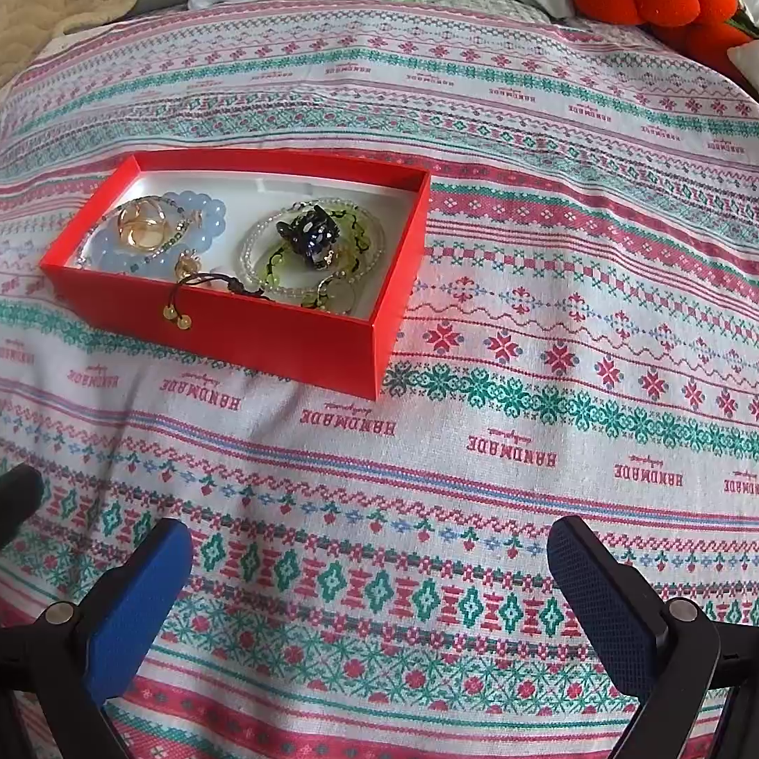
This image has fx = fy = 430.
the black charm measured width: 0.02 m
farther of the patterned bedspread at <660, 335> and the black charm: the patterned bedspread
est. distance the patterned bedspread at <660, 335> to the black charm at <312, 235>: 0.19 m
